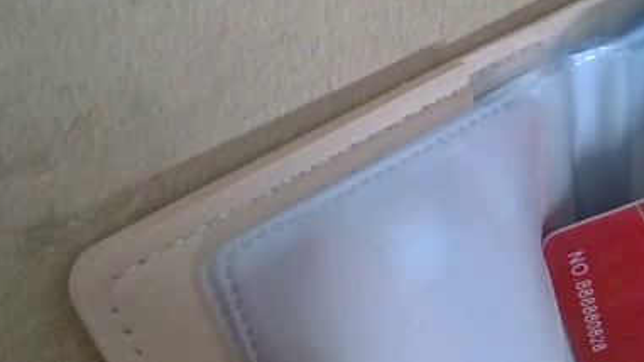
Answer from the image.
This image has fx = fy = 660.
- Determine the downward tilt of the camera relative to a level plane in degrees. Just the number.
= 53
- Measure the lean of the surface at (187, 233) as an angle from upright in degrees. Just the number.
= 87
